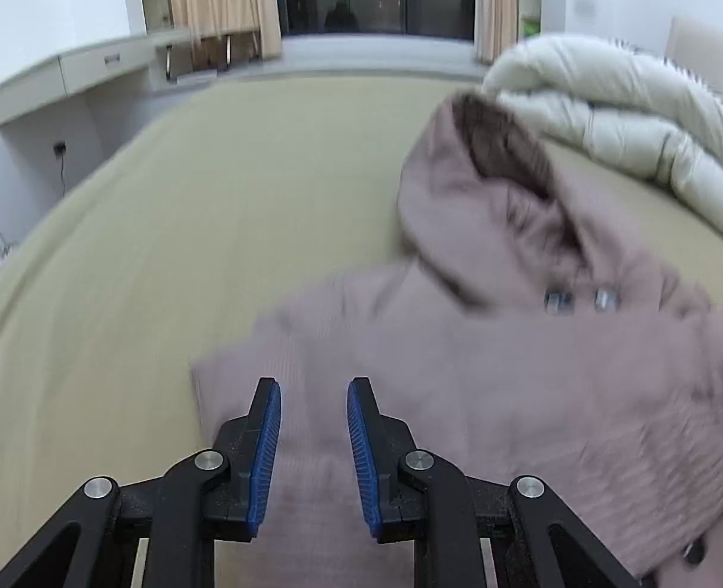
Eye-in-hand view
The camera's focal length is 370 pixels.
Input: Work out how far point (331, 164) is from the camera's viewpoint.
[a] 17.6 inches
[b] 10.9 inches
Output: a
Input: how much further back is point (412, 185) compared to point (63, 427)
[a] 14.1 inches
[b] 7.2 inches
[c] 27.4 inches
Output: b
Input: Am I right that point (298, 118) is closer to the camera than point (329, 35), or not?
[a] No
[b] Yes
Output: b
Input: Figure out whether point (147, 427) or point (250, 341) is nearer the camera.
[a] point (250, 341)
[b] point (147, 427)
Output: b
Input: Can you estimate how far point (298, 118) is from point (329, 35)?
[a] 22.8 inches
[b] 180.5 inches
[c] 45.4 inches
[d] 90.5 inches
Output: d
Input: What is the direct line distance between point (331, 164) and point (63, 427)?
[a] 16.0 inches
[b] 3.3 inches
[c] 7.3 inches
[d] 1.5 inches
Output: a
